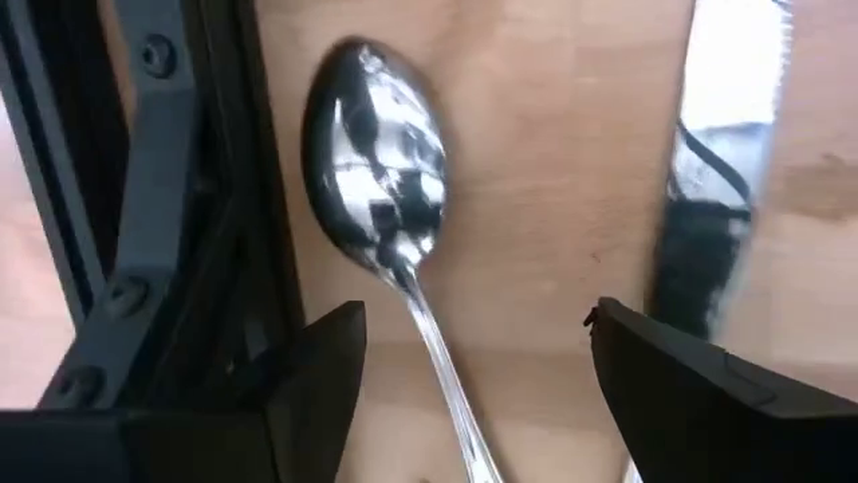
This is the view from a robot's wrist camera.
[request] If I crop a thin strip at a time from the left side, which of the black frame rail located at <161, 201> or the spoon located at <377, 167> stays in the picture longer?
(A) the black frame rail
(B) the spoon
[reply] (B) the spoon
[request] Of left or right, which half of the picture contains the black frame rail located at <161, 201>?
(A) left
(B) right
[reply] (A) left
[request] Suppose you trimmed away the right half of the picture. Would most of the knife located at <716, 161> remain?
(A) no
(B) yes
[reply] (A) no
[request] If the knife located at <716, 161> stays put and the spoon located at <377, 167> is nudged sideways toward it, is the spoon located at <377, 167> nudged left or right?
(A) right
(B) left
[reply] (A) right
